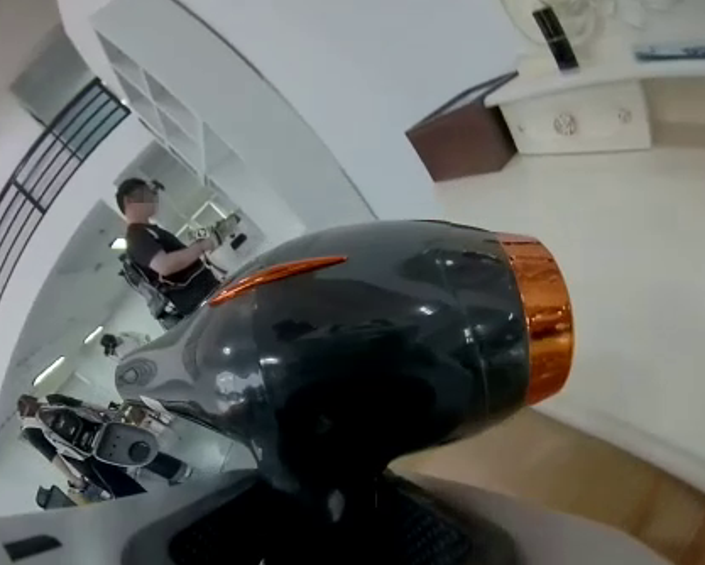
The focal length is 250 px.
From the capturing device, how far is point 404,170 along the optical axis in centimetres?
73.2

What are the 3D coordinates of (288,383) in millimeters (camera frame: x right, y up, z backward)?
(-19, -29, -70)

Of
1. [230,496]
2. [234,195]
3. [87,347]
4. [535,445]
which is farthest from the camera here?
[87,347]

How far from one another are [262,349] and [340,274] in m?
0.03

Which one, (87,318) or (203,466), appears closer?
(203,466)

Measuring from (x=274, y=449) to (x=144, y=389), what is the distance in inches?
2.61

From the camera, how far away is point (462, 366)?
7.1cm

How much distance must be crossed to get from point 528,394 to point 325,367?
71mm

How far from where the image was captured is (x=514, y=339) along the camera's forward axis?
0.234ft

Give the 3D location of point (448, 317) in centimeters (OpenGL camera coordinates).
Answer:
(2.8, -0.9, -7.2)

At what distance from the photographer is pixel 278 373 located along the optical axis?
0.07 metres

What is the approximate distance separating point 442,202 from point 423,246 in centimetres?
32.2

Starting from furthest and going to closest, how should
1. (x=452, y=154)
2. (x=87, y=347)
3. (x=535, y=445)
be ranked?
(x=87, y=347), (x=452, y=154), (x=535, y=445)

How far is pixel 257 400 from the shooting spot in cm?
7.0

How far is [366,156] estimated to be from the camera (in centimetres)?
79.8

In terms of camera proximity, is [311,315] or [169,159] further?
[169,159]

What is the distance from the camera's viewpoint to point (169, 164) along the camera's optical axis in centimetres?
279.0

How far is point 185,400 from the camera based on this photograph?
77 mm

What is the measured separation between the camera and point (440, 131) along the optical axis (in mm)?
352

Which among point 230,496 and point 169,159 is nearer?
point 230,496

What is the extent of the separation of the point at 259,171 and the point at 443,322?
2.896 feet

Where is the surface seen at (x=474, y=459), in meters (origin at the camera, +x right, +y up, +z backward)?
(0.131, -0.172, -0.210)

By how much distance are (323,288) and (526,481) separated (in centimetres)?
26.3
